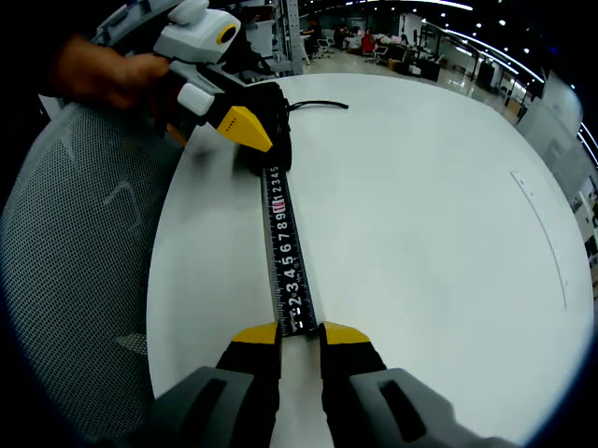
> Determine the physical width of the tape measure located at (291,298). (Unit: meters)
The tape measure located at (291,298): about 0.024 m.
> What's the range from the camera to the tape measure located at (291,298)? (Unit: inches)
Its depth is about 4.8 in.
